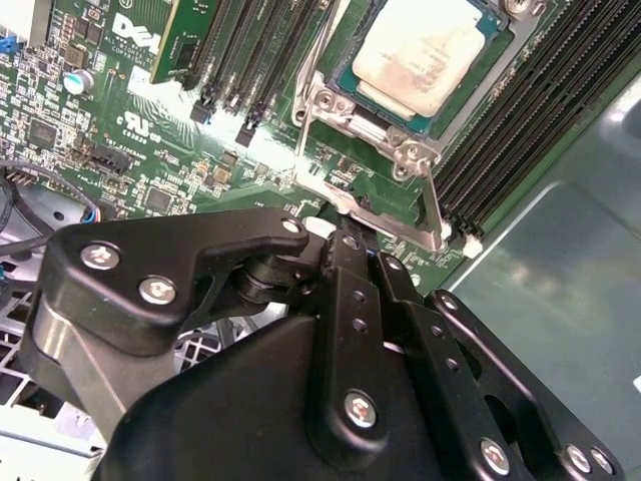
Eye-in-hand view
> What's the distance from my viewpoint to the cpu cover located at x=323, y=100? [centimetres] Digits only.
17.1
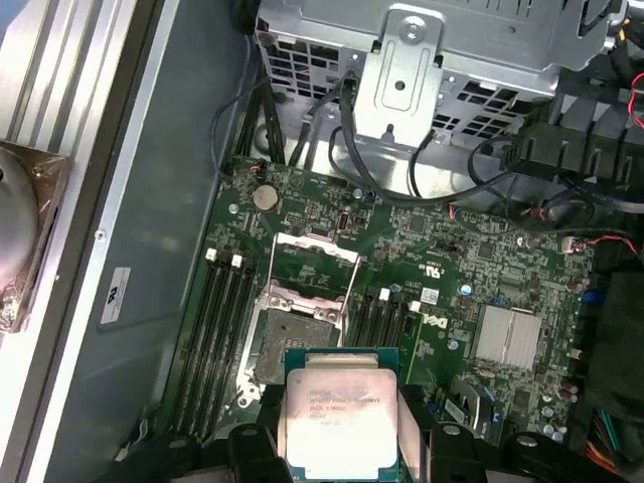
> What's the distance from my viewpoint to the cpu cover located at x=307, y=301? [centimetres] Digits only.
30.6
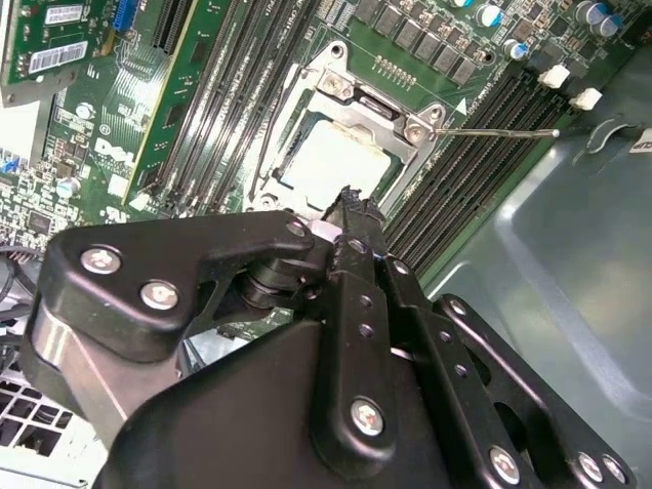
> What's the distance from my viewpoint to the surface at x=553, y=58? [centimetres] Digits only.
17.0
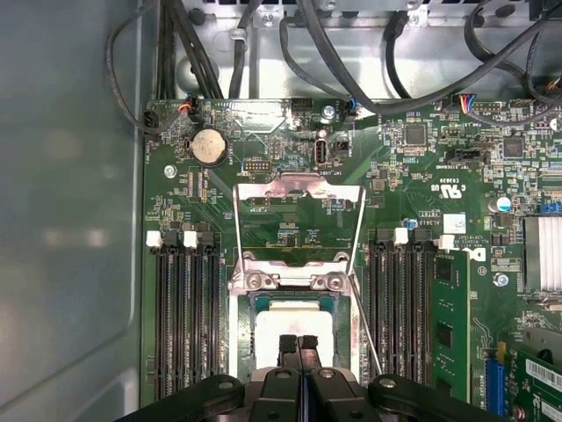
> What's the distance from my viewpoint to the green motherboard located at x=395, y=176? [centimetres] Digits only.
20.6
